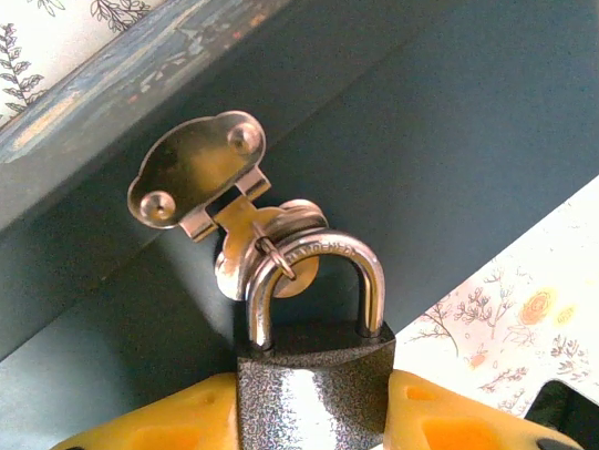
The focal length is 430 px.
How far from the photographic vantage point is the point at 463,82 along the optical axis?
88 millimetres

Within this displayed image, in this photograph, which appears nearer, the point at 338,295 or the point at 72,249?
the point at 72,249

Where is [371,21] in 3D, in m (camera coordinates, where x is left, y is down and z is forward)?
(-0.013, -0.035, 0.076)

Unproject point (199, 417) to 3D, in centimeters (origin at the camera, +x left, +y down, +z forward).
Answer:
(1.7, 3.2, 7.2)

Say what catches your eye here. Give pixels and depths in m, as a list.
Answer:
- padlock [311, 375]: 0.082 m
- blue box [441, 114]: 0.090 m

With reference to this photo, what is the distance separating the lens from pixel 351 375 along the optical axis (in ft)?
0.275

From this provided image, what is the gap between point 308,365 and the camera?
82mm

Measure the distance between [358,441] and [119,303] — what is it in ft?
0.183

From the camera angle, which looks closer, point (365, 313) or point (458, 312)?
point (365, 313)

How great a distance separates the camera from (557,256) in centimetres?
32.0

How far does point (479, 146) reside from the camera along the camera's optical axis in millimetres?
97

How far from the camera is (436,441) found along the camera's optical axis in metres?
0.070

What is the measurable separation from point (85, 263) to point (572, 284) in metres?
0.374

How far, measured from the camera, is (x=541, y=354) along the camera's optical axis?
37.3 centimetres

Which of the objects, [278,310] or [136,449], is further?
[278,310]

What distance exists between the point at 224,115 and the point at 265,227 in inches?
0.91

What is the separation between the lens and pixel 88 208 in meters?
0.074

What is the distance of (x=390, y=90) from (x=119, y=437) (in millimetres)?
77
